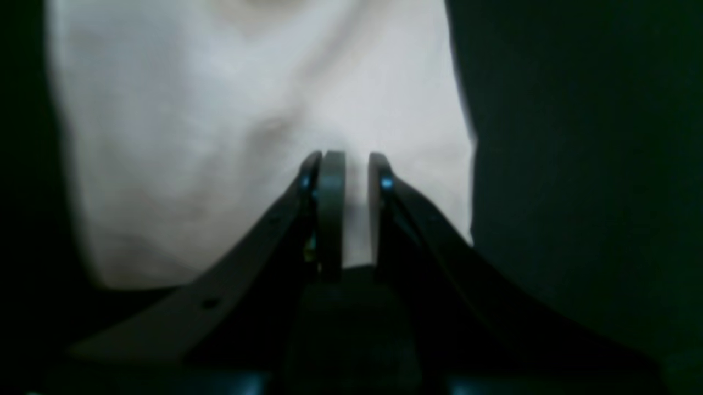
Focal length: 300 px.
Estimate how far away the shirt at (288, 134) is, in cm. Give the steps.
Actual span ≈ 23.0 cm
Endpoints: (63, 145), (469, 126)
Apparent span = √((469 - 63)² + (145 - 126)²) = 406 px
Distance from the camera = focal length · actual span / apparent span = 300 · 23.0 / 406 = 17.0 cm
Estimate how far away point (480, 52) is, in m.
0.15
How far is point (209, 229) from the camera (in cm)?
17.5
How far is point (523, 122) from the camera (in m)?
0.15
